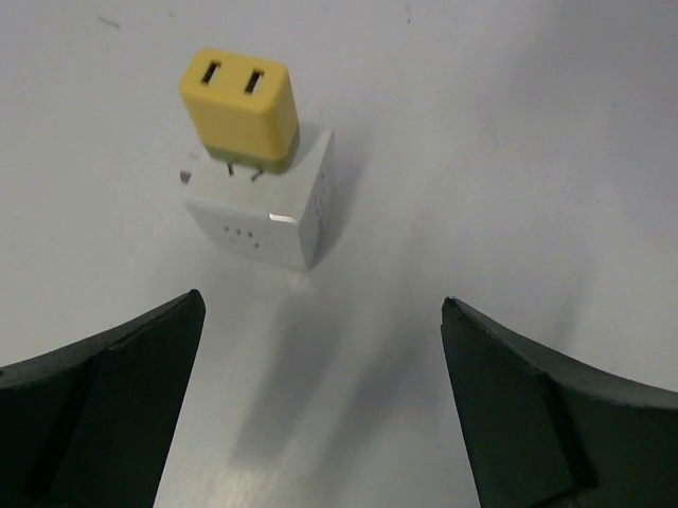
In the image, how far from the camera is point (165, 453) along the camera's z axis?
12.0 cm

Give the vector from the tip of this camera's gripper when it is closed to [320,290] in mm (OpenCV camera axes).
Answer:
(-4, 2, 87)

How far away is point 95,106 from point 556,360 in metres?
0.318

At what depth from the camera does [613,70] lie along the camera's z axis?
0.966ft

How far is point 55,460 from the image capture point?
73 millimetres

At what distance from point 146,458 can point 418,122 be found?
0.246 metres

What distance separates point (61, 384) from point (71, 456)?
0.015 meters

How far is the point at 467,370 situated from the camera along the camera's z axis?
11.9 cm

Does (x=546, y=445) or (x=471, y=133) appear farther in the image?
(x=471, y=133)

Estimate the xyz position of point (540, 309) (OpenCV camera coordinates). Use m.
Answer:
(0.114, 0.030, 0.232)

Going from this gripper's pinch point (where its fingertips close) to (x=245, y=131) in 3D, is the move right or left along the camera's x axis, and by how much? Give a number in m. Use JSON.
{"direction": "left", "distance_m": 0.032}

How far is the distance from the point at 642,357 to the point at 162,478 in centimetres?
25.8

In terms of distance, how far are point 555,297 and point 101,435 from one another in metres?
0.228

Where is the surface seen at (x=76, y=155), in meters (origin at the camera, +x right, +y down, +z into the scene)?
(-0.172, -0.067, 0.271)

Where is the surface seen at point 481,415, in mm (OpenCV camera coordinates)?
(38, 42, 108)

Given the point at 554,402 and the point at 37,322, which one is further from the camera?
the point at 37,322

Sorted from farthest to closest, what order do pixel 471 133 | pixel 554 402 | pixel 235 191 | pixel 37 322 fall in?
pixel 471 133, pixel 37 322, pixel 235 191, pixel 554 402

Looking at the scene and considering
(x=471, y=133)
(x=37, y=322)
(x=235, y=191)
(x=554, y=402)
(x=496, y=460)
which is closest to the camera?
(x=554, y=402)

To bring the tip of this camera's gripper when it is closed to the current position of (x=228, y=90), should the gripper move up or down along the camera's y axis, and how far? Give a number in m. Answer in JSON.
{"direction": "up", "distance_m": 0.081}

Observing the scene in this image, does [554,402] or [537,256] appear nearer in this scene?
[554,402]

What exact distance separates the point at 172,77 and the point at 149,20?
62 millimetres

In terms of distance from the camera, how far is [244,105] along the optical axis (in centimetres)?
15.6

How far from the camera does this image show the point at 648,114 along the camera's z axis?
0.918 ft

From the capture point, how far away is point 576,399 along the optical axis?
66mm

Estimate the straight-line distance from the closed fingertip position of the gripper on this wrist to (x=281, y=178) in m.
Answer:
0.073

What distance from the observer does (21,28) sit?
31.2 centimetres

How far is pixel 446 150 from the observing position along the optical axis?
0.270 metres
